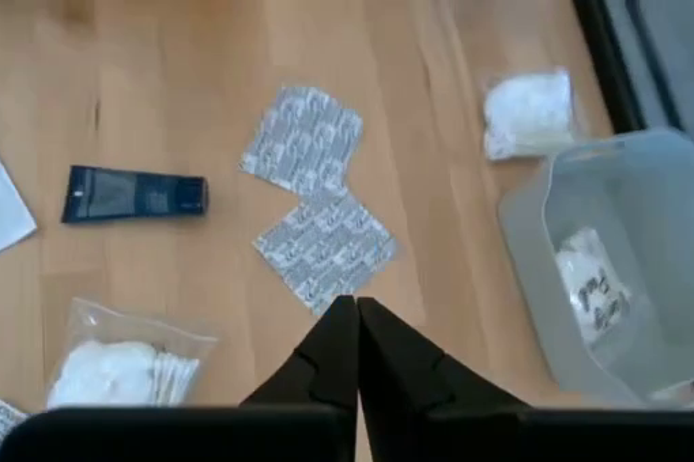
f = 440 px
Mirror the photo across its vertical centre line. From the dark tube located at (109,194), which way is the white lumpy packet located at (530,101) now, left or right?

left

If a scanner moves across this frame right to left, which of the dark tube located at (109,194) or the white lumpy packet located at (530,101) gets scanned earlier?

the white lumpy packet

